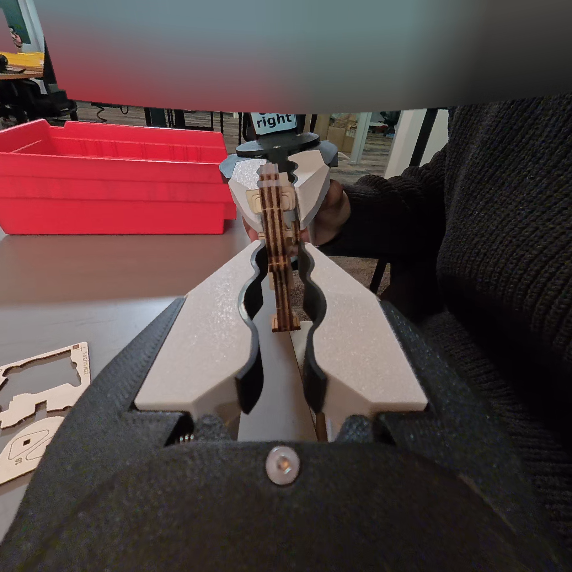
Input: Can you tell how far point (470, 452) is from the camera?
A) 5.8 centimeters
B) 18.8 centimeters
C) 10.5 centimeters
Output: A)
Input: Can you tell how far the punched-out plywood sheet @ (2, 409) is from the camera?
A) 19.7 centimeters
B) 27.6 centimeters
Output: A)
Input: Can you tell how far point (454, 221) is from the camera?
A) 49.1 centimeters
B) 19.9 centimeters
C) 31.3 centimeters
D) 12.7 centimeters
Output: B)
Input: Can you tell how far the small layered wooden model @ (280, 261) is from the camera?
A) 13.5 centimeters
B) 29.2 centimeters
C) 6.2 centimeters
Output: A)
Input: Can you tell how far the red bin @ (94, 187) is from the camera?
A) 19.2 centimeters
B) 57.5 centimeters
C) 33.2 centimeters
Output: C)
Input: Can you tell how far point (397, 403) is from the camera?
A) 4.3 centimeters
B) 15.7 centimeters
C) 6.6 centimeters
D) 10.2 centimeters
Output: C)
